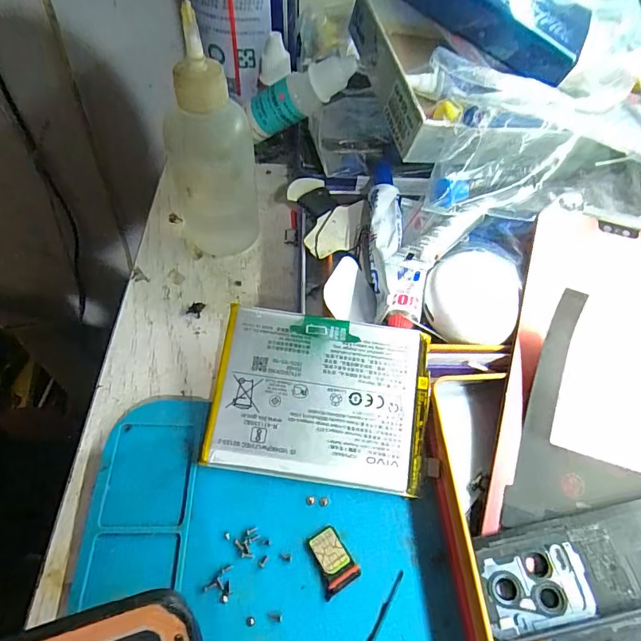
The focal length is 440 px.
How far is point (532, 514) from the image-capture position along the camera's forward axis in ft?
0.504

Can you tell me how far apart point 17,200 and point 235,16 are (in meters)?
0.612

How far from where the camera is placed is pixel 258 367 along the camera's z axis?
0.170 metres

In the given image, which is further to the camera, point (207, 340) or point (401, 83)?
point (401, 83)

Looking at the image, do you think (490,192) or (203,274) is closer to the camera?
(490,192)

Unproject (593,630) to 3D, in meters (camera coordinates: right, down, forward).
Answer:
(0.079, 0.090, 0.129)

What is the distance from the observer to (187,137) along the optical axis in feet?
0.561

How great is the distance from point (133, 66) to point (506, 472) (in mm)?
646

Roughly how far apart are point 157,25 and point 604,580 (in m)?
0.572

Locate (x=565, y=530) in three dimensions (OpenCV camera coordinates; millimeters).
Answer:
(81, 69, 147)

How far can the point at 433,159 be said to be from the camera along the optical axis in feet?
0.629

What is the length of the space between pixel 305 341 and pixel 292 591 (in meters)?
0.084

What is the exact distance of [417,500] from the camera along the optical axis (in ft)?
0.525

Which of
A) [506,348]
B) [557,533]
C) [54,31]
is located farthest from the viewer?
[54,31]

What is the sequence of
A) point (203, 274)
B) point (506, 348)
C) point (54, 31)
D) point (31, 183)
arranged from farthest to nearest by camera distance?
1. point (31, 183)
2. point (54, 31)
3. point (203, 274)
4. point (506, 348)

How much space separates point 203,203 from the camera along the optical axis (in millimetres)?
199

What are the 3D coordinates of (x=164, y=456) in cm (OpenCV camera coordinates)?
(-5.8, 5.0, 16.4)

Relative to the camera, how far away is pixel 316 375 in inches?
6.69

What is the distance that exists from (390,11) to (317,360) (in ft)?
0.588

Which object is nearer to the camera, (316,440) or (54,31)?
(316,440)

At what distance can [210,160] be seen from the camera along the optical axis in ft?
0.569

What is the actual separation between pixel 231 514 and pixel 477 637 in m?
0.086

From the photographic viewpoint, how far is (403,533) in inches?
6.08
